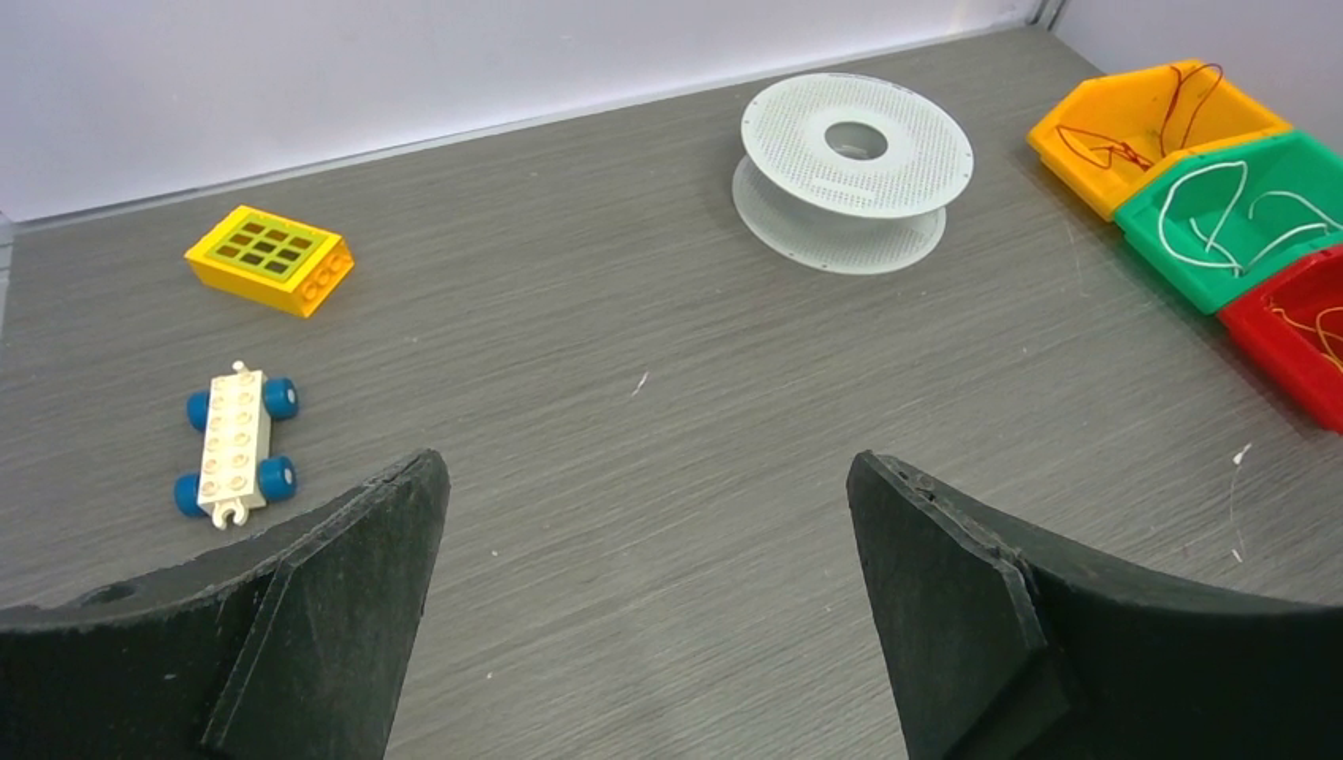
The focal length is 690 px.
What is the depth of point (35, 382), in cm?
48.0
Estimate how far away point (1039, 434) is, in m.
0.501
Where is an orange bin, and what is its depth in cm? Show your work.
Position in the image: (1134, 119)
Edge pixels: (1054, 172), (1229, 83)
Span in pixels = sqrt((1229 - 1054)^2 + (172 - 83)^2) = 196 px
Real span: about 18.8 cm
Distance = focal length * real span / span in pixels = 690 * 18.8 / 196 = 66.2 cm
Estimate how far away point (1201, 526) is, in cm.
46.5
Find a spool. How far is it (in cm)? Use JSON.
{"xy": [856, 167], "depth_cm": 56.4}
